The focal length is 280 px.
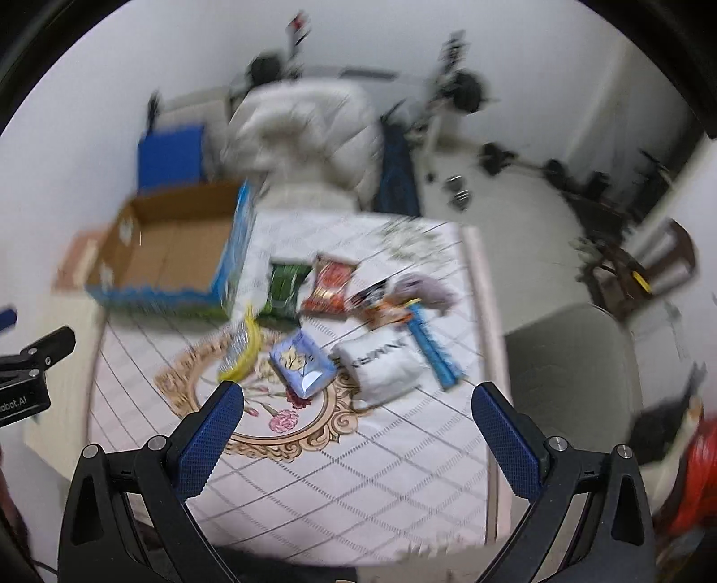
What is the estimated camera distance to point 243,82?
1.28 metres

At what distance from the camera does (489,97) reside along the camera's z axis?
148.3 centimetres

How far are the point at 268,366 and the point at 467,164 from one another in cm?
212.8

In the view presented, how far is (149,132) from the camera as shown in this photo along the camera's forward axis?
2.352 ft

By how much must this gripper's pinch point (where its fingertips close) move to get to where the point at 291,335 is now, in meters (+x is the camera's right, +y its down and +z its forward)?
(-0.100, 0.013, 0.285)

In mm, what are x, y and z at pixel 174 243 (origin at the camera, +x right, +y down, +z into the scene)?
(-387, -127, 487)

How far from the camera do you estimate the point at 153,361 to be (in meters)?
0.39

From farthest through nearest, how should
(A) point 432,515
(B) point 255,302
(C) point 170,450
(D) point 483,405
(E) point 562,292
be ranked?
(E) point 562,292 > (B) point 255,302 > (A) point 432,515 > (D) point 483,405 > (C) point 170,450

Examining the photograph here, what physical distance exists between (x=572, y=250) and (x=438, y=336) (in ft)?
6.31

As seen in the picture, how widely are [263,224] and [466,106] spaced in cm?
150.8

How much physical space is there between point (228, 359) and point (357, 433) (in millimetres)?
230

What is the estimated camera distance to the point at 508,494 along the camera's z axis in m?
0.33

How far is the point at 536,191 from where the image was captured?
187.5 centimetres

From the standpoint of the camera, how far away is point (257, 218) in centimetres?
54.0

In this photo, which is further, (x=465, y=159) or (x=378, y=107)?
(x=465, y=159)

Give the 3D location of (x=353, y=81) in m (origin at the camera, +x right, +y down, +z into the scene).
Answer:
(-0.018, -1.505, 1.432)

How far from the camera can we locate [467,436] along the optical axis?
0.38 metres

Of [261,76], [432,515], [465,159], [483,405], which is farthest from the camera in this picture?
[465,159]

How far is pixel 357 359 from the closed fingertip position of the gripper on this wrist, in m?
0.25

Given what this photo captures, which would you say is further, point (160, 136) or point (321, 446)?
point (160, 136)

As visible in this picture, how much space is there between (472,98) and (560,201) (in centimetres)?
139.5

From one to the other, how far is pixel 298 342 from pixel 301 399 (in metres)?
0.09

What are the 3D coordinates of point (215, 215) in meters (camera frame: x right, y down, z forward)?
(-0.287, -0.178, 0.491)

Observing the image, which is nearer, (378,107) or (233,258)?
(233,258)

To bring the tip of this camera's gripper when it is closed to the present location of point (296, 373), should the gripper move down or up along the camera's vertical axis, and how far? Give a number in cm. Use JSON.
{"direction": "down", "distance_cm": 6.4}

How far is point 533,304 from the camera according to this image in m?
1.32

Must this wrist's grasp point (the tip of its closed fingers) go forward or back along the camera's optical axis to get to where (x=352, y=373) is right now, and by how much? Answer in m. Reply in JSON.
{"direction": "forward", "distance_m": 0.255}
